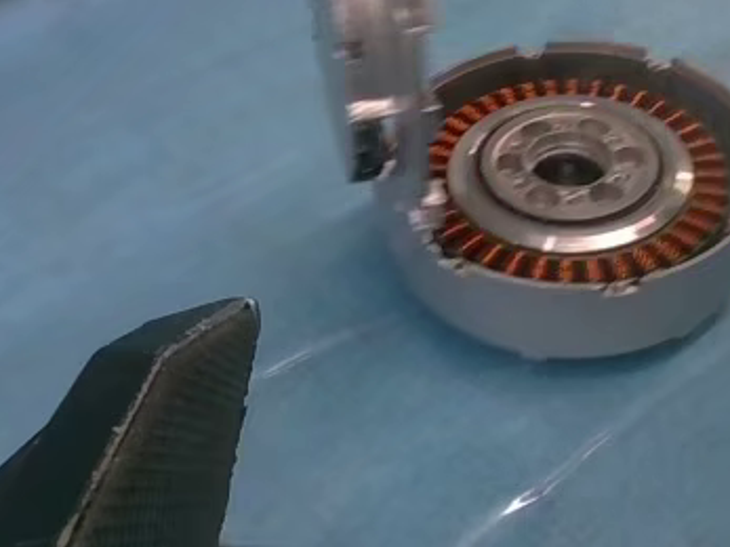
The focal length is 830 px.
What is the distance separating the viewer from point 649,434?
0.17 meters

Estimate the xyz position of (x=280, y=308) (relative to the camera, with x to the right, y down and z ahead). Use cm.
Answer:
(-2.0, 0.9, 21.0)

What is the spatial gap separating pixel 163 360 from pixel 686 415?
0.13 metres

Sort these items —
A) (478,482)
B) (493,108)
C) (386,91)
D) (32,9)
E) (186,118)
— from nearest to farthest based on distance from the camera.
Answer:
(386,91)
(478,482)
(493,108)
(186,118)
(32,9)

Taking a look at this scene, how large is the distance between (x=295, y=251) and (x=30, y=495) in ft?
0.52

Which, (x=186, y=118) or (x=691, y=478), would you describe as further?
(x=186, y=118)

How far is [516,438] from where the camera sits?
17.5 cm

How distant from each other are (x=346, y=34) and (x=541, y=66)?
11.0 cm

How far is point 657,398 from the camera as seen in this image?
17.7 cm

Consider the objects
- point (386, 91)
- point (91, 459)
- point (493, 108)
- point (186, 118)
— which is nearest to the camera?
point (91, 459)

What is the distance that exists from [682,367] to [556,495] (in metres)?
0.04

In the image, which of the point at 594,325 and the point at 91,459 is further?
the point at 594,325

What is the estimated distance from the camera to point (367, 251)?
22.2cm

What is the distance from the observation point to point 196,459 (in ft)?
0.28

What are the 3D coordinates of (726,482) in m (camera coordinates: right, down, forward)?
(0.073, 0.042, 0.160)

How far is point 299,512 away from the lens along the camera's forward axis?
167 millimetres

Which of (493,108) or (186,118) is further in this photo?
(186,118)

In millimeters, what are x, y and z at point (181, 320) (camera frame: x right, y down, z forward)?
(-19, 5, 91)

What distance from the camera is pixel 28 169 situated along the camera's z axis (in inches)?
10.38

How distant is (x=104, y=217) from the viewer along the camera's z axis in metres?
0.24

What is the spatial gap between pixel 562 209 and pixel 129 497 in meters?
0.14

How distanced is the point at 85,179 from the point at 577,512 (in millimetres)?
174

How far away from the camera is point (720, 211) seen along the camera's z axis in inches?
7.15
